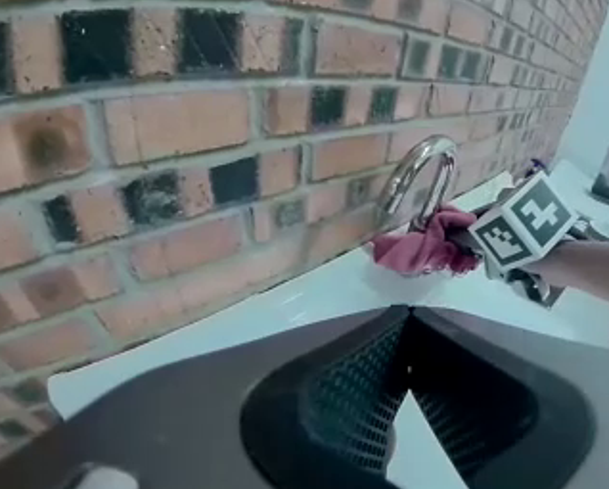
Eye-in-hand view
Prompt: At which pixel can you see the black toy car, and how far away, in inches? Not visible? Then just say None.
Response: None

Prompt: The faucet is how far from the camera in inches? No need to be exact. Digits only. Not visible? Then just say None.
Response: 13

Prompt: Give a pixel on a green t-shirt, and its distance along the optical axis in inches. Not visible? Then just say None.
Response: None

